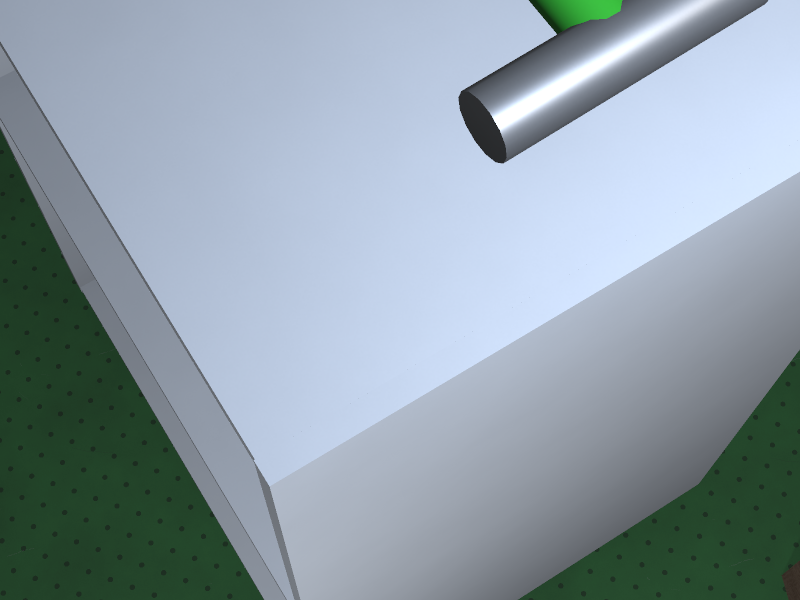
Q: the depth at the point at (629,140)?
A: about 481 mm
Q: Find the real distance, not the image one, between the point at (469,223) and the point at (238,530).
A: about 594 mm
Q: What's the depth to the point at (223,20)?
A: about 497 mm
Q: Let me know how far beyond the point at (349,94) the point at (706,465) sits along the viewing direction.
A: about 493 mm
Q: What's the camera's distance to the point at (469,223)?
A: about 469 mm
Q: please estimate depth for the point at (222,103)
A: about 485 mm
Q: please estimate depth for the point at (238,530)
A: about 1016 mm
